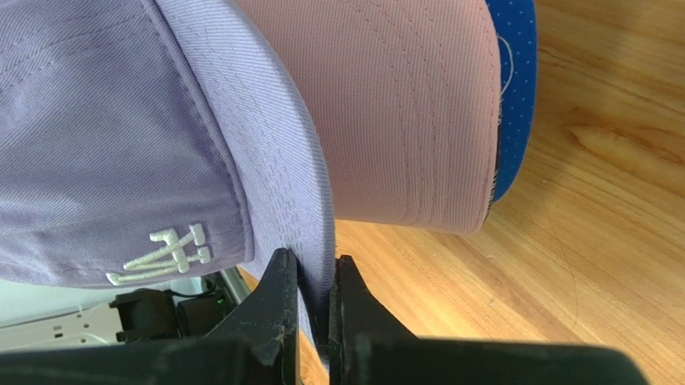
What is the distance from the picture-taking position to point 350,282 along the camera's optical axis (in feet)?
0.36

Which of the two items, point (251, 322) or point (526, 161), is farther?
point (526, 161)

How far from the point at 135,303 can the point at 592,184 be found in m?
0.53

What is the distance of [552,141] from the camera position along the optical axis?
0.731 ft

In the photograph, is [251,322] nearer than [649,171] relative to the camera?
Yes

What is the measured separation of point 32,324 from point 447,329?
470 mm

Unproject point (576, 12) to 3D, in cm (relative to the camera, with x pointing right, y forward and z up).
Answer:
(10.2, 20.7, 7.9)

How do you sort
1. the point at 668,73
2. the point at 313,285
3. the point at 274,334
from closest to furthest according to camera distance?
the point at 274,334 → the point at 313,285 → the point at 668,73

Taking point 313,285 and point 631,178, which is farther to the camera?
point 631,178

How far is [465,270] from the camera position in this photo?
0.910ft

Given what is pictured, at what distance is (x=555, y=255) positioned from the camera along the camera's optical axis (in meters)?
0.23

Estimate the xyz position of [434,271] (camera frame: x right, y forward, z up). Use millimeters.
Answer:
(59, 300, -52)

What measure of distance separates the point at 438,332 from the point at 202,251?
195mm

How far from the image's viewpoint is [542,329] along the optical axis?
0.24 metres

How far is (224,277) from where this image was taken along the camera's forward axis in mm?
644

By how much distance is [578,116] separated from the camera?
0.693 ft

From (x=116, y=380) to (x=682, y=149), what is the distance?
210 mm

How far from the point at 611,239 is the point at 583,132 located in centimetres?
4.9

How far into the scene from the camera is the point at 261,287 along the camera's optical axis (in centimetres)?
10.5

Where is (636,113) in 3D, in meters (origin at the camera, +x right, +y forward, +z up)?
(0.119, 0.192, 0.032)

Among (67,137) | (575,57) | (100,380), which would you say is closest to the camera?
(100,380)

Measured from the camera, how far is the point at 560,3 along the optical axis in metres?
0.21

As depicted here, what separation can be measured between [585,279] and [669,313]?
0.115ft
